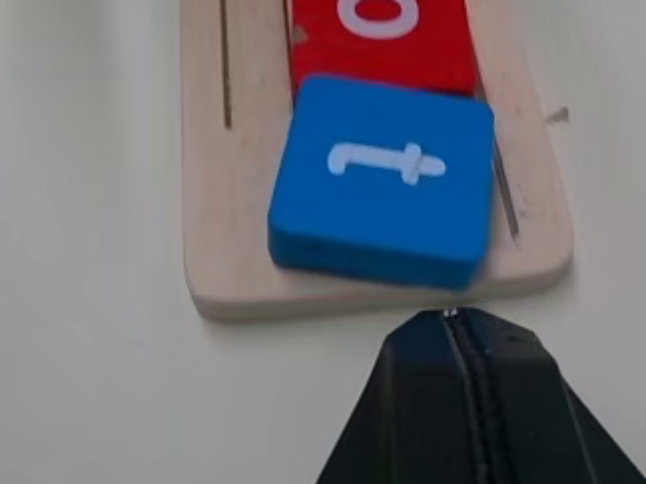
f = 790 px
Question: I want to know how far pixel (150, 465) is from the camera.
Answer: about 10.2 cm

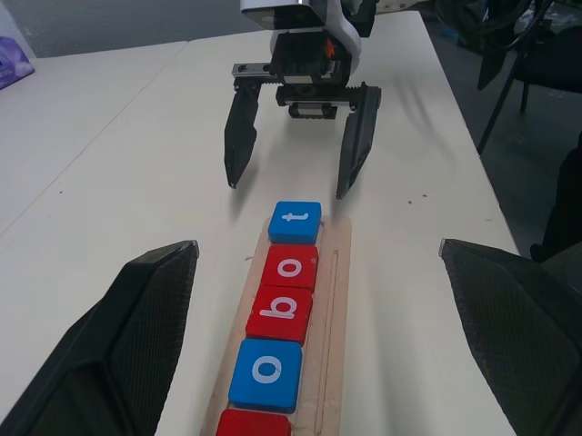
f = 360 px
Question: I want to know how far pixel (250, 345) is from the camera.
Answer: about 15.0 cm

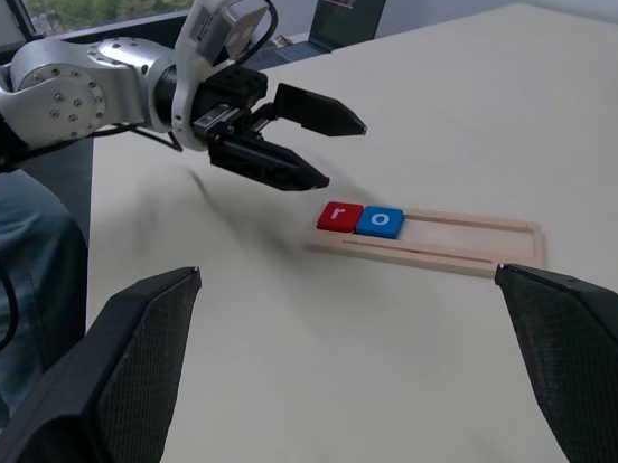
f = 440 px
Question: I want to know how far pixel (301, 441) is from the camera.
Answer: about 22.1 cm

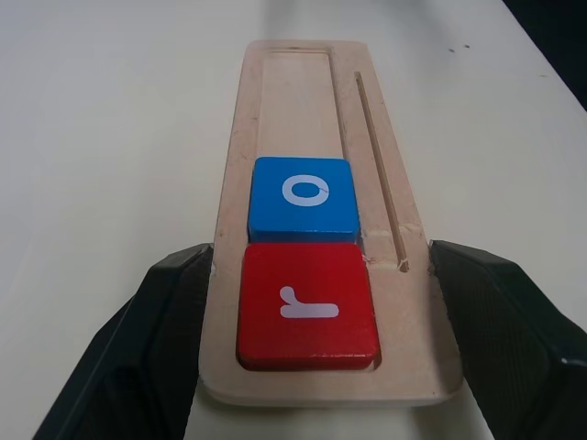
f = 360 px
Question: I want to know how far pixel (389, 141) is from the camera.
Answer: about 13.9 cm

